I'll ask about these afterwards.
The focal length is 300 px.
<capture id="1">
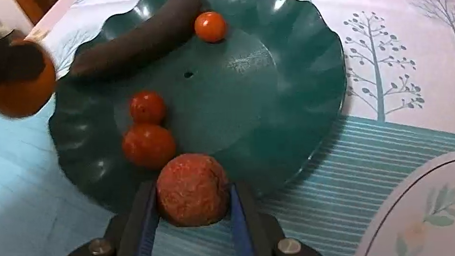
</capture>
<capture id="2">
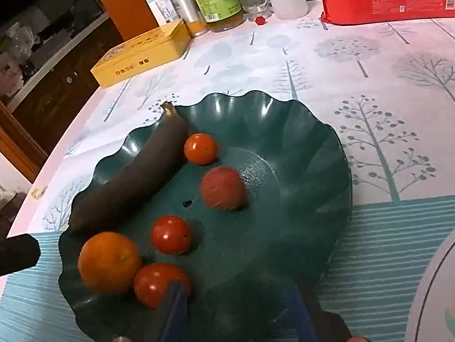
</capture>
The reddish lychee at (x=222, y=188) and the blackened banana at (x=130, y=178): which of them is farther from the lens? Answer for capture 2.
The blackened banana
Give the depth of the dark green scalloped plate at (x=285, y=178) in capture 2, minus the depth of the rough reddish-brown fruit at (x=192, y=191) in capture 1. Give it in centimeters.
11.7 cm
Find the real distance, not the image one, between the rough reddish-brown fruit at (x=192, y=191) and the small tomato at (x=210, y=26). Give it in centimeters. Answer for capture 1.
17.6 cm
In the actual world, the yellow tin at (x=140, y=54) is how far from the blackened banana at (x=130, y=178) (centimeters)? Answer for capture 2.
32.9 cm
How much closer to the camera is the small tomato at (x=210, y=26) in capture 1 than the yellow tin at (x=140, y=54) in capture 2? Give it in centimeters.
20.1 cm
